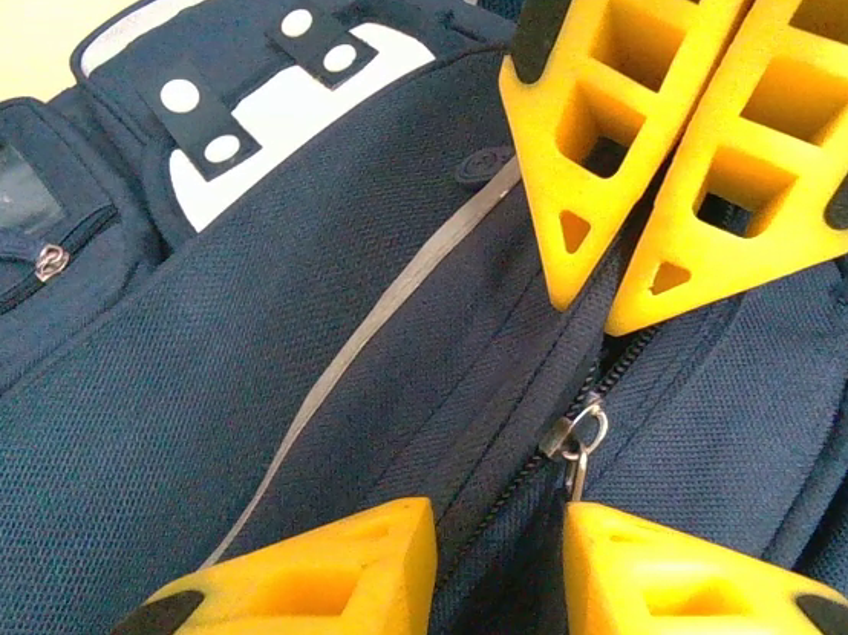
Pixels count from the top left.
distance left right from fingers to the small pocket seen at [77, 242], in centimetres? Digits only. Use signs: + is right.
-15.5
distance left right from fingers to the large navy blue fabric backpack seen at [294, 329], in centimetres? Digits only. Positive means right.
-5.6
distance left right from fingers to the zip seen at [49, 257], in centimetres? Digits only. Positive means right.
-16.3
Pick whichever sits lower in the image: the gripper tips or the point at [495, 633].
The point at [495, 633]
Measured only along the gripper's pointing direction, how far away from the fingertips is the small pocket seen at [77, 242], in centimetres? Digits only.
14.3
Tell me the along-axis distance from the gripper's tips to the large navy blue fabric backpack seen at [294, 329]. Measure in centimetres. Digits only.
8.1
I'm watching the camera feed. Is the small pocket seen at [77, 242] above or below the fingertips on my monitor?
Above
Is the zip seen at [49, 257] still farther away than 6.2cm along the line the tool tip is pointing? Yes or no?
Yes
